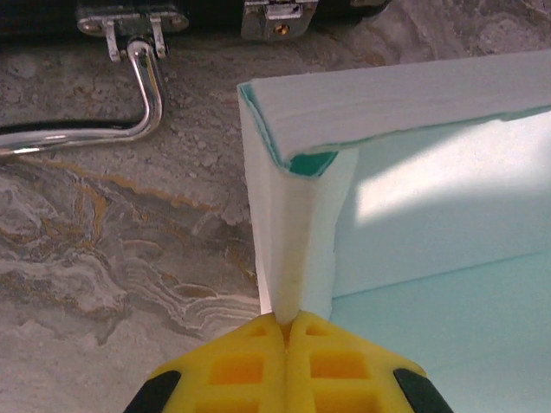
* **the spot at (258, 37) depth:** 13cm.
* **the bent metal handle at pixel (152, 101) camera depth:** 13cm.
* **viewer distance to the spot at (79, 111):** 14cm.
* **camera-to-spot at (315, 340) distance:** 7cm.
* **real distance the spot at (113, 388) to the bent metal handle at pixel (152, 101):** 12cm.
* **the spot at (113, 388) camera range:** 14cm.
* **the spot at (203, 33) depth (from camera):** 15cm.
